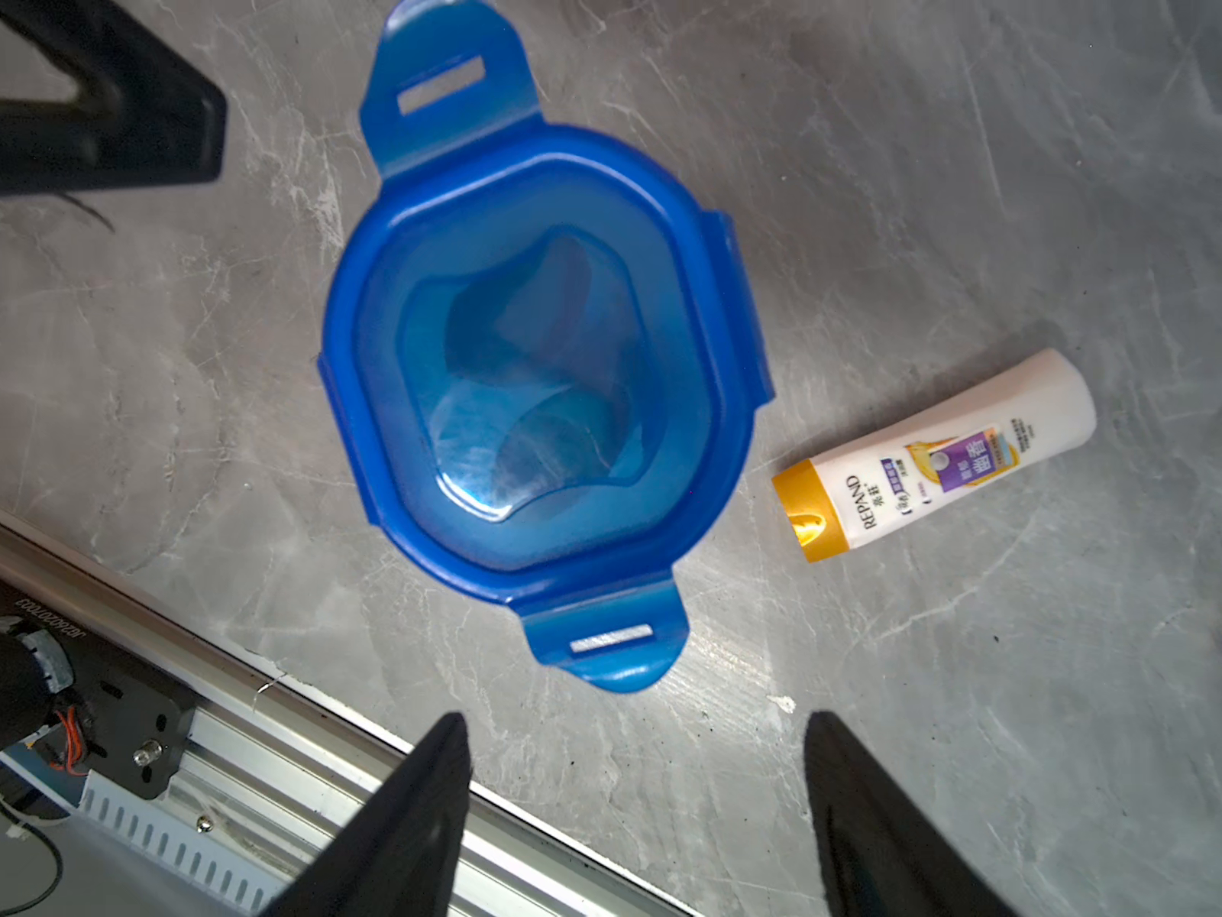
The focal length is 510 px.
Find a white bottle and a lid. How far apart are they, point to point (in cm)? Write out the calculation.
White bottle: pixel (884, 479), depth ≈ 20.9 cm
Lid: pixel (482, 450), depth ≈ 10.2 cm
Offset across the image ≈ 13.2 cm
Depth offset = 20.9 - 10.2 = 10.7 cm
Distance = sqrt(offset across the image^2 + depth offset^2) = sqrt(13.2^2 + 10.7^2) = 17.0 cm
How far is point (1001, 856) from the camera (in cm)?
24.9
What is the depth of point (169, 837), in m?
0.31
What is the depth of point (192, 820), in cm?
30.9
